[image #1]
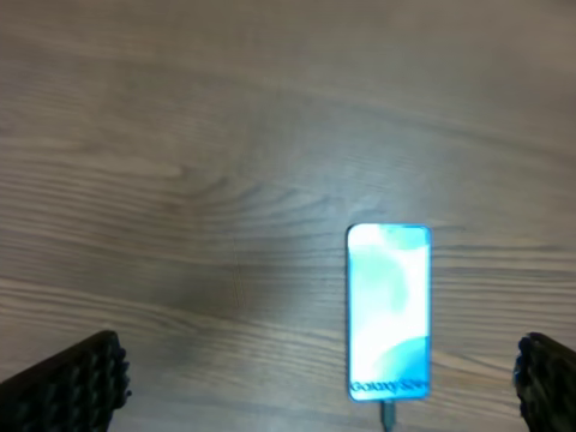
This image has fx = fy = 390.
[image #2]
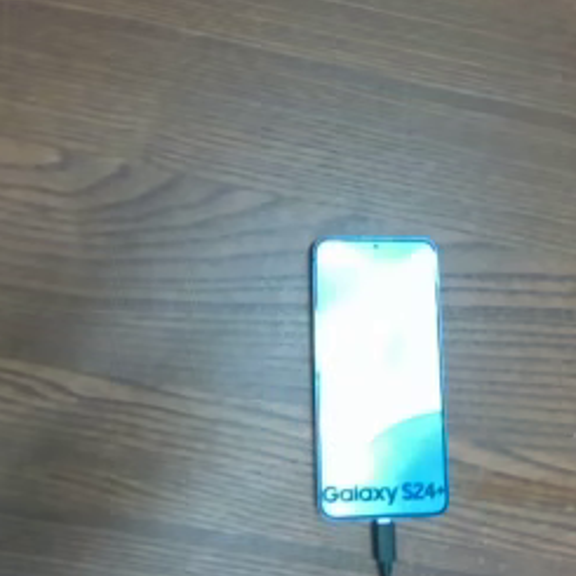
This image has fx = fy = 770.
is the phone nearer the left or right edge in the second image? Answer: Right.
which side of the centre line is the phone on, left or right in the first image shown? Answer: Right.
